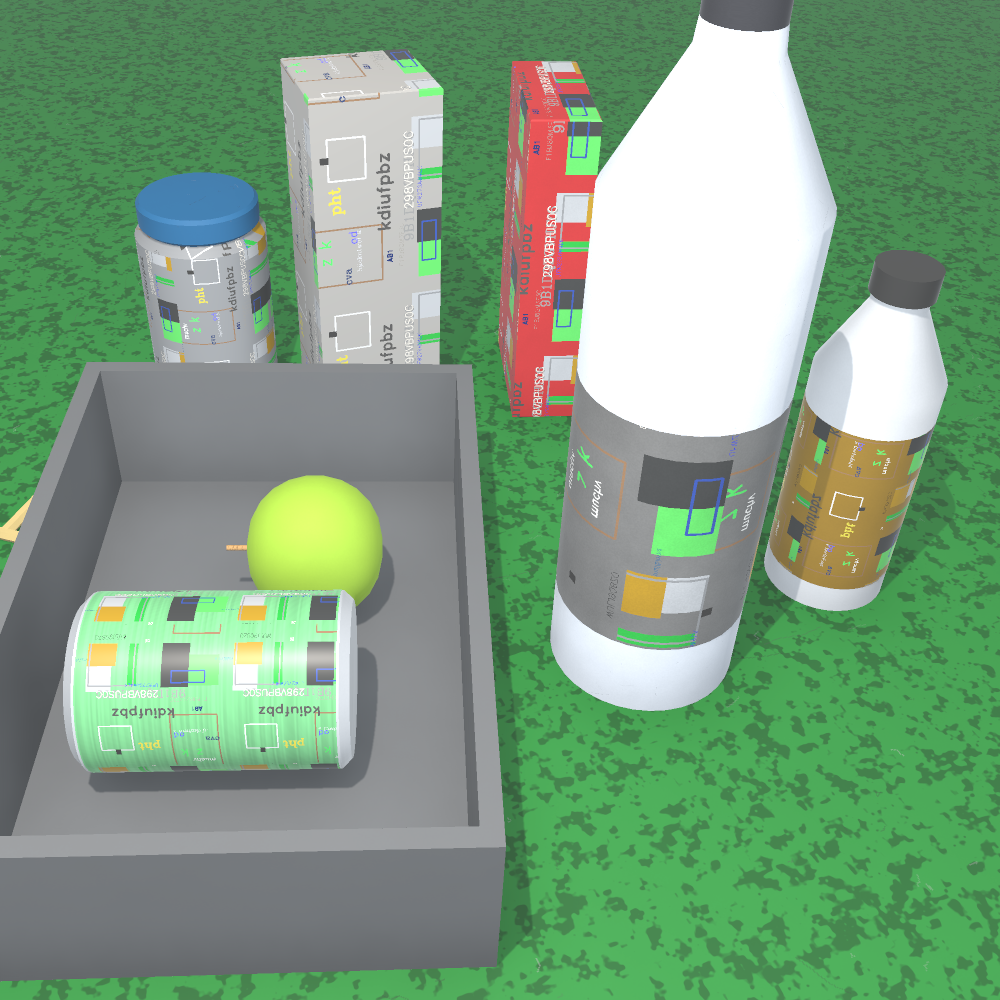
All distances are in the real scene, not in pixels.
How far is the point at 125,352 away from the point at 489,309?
0.24 m

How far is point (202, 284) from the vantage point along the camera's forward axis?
64.0 centimetres

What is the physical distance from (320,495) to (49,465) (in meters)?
0.13

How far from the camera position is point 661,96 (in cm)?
40.8

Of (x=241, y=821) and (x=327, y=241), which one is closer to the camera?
(x=241, y=821)

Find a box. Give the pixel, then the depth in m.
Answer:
(546, 233), 0.648 m

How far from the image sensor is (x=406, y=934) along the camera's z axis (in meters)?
0.43

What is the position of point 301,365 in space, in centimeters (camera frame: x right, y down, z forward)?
(-10.4, -7.1, 62.1)

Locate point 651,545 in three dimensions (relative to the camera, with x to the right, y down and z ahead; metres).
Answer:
(0.062, 0.019, 0.484)

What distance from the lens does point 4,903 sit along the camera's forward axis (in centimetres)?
40.0

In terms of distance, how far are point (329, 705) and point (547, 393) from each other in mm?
306

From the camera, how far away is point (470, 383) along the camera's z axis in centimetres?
61.5

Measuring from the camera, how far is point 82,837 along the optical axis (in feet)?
1.28

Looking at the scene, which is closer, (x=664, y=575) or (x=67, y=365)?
(x=664, y=575)

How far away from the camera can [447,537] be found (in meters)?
0.63

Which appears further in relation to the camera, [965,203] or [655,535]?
[965,203]

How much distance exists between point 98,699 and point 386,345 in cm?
29.5

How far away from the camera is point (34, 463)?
668mm
